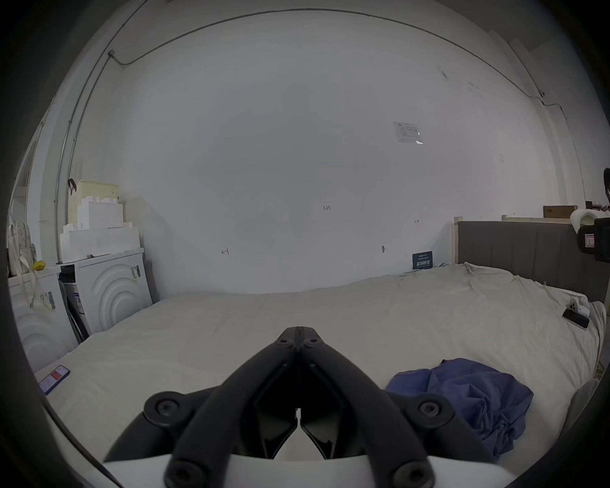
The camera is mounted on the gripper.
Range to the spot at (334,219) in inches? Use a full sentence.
From the viewpoint of this photo, the spot at (334,219) is 44 inches away.
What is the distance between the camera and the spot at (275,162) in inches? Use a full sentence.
In this image, the depth of the spot at (275,162) is roughly 43 inches.
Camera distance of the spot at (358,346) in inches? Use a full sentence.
From where the picture was taken, the spot at (358,346) is about 19 inches away.
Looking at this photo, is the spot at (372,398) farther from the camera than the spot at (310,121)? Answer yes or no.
No
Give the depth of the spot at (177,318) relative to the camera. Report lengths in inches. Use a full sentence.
The distance from the camera to the spot at (177,318) is 28 inches.
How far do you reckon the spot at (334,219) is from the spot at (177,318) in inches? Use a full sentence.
The direct distance between the spot at (334,219) and the spot at (177,318) works out to 39 inches.
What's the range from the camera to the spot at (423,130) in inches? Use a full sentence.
The spot at (423,130) sits 43 inches from the camera.
